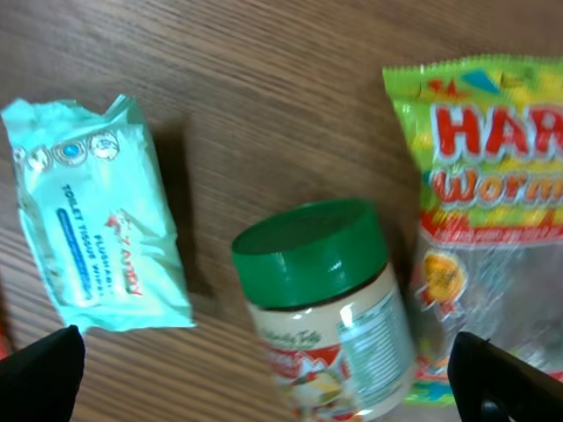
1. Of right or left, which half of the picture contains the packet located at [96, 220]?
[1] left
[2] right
1
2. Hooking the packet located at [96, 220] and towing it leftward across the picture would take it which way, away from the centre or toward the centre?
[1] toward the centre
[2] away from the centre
2
